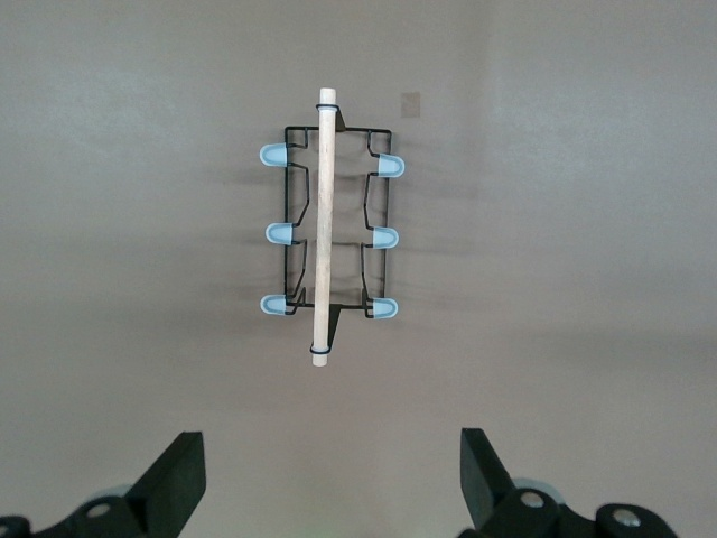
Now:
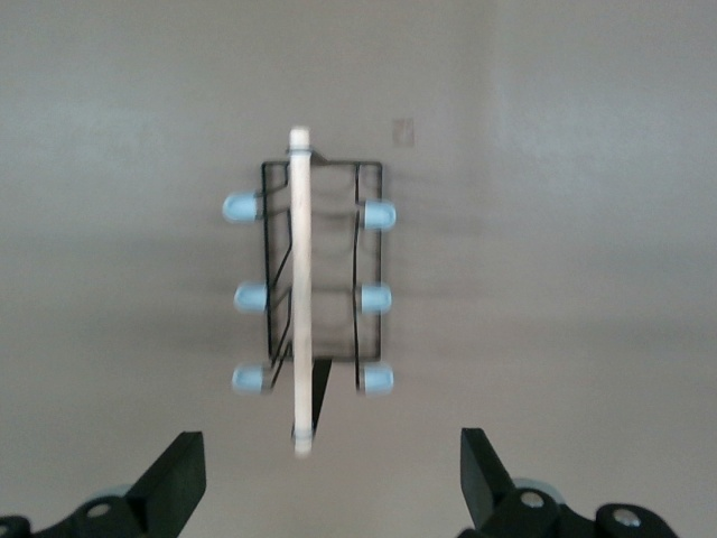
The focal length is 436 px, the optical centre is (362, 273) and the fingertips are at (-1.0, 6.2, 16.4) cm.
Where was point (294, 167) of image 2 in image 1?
[322, 119]
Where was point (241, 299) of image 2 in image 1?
[271, 234]
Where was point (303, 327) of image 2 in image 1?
[324, 256]
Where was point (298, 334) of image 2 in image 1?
[319, 263]
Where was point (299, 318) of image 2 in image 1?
[322, 249]
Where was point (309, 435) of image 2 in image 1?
[325, 351]
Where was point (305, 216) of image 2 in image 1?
[330, 162]
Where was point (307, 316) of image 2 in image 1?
[328, 247]
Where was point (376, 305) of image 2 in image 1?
[385, 243]
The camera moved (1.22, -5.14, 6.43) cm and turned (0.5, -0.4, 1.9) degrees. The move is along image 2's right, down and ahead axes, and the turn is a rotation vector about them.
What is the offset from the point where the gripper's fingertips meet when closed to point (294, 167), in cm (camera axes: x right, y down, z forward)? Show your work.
Match in image 1: (322, 119)
Lens distortion: small
Corrected for the turn = (322, 119) rotated by (-0.5, 0.4, -1.9) degrees = (320, 125)
Shift in y = 125 - 167 = -42 px
Pixels from centre = 125 - 273 = -148 px
Depth = (focal length × move down - pixels from centre × move ahead) / shift = (436 × (-5.14) - (-148) × 6.43) / (-42) = (-2241.04 - (-951.64)) / (-42) = -1289.4 / (-42) = 30.7 cm
Right of the camera = (x - centre x) × depth / focal length = (294 - 362) × 30.7 / 436 = -4.8 cm
Down from the camera = (y - centre y) × depth / focal length = (167 - 273) × 30.7 / 436 = -7.5 cm
From the fingertips = (right, down, depth) - fingertips = (-4.8, -7.5, 30.7) - (-1.0, 6.2, 16.4) = (-3.8, -13.7, 14.3) cm
Between the fingers? no
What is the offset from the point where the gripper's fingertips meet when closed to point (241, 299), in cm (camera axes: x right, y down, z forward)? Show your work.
Match in image 1: (271, 234)
Lens distortion: small
Corrected for the turn = (271, 234) rotated by (-0.5, 0.4, -1.9) degrees = (273, 241)
Shift in y = 241 - 299 = -58 px
Pixels from centre = 241 - 273 = -32 px
Depth = (focal length × move down - pixels from centre × move ahead) / shift = (436 × (-5.14) - (-32) × 6.43) / (-58) = (-2241.04 - (-205.76)) / (-58) = -2035.28 / (-58) = 35.1 cm
Right of the camera = (x - centre x) × depth / focal length = (241 - 362) × 35.1 / 436 = -9.7 cm
Down from the camera = (y - centre y) × depth / focal length = (299 - 273) × 35.1 / 436 = 2.1 cm
From the fingertips = (right, down, depth) - fingertips = (-9.7, 2.1, 35.1) - (-1.0, 6.2, 16.4) = (-8.7, -4.1, 18.7) cm
Between the fingers? no
